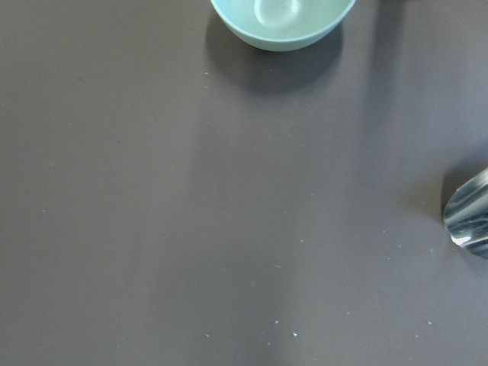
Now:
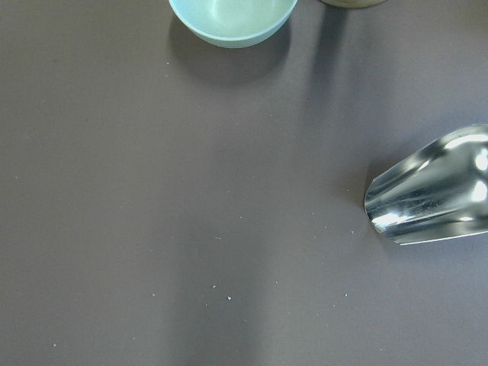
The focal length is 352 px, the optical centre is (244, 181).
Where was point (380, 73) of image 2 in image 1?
[448, 69]
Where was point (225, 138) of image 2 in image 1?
[277, 152]
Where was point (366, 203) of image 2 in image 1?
[445, 219]
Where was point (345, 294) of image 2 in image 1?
[429, 322]
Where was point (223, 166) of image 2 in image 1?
[277, 184]
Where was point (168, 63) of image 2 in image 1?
[206, 72]
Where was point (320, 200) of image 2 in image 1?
[391, 217]
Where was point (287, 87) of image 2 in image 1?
[343, 90]
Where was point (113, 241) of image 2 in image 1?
[157, 275]
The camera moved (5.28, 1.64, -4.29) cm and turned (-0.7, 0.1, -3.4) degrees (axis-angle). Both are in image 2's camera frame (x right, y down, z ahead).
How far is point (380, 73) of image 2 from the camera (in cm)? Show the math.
Match in image 1: (448, 69)
Lens distortion: small
Without the rotation = (448, 69) rotated by (0.7, -0.1, 3.4) degrees = (454, 77)
Shift in x = 454 - 380 = 74 px
Pixels from centre = 454 - 244 = 210 px
Depth = (focal length * move right - pixels from centre * move ahead) / shift = (352 * 5.28 - 210 * (-4.29)) / 74 = (1858.56 - (-900.9)) / 74 = 2759.46 / 74 = 37.3 cm
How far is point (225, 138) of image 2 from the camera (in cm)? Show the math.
Match in image 1: (277, 152)
Lens distortion: small
Without the rotation = (277, 152) rotated by (0.7, -0.1, 3.4) degrees = (278, 150)
Shift in x = 278 - 225 = 53 px
Pixels from centre = 278 - 244 = 34 px
Depth = (focal length * move right - pixels from centre * move ahead) / shift = (352 * 5.28 - 34 * (-4.29)) / 53 = (1858.56 - (-145.86)) / 53 = 2004.42 / 53 = 37.8 cm
